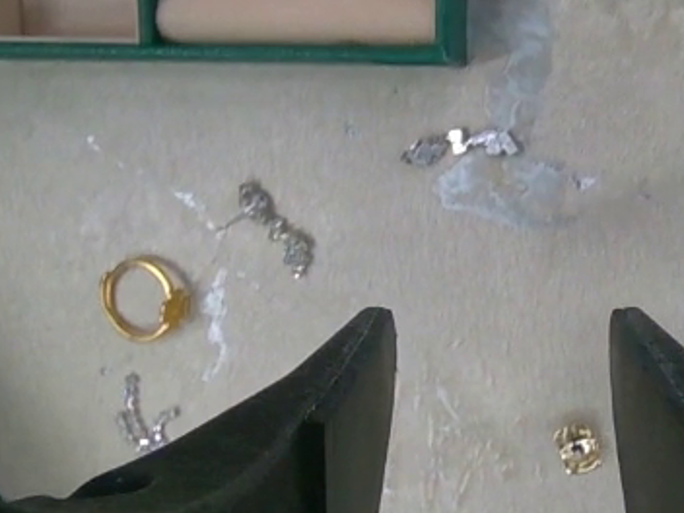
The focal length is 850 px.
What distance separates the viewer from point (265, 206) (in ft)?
0.709

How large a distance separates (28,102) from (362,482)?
15.4 cm

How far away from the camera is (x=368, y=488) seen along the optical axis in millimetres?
123

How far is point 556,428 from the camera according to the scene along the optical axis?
205 millimetres

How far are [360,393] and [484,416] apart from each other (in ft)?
0.343

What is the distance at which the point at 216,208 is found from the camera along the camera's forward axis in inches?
8.68

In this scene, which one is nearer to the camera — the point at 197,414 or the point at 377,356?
the point at 377,356

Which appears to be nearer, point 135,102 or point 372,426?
point 372,426

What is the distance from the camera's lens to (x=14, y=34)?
0.219 metres

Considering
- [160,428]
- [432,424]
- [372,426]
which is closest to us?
[372,426]

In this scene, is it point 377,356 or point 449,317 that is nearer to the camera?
point 377,356

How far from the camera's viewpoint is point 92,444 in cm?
24.3

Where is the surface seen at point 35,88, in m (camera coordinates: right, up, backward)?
(-0.075, 0.042, -0.228)

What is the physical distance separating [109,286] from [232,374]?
3.8 centimetres

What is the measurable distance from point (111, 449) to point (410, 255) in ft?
0.324

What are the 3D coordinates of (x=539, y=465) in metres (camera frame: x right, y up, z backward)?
(0.050, -0.053, -0.208)

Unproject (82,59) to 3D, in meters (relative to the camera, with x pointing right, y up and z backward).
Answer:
(-0.058, 0.045, -0.206)

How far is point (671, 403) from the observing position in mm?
93

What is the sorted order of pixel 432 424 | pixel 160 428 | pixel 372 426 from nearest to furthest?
pixel 372 426
pixel 432 424
pixel 160 428

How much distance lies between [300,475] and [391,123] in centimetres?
13.1

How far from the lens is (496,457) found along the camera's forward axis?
0.211 m

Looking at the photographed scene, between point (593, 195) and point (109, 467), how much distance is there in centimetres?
14.8

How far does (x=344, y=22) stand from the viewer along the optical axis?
18.2cm
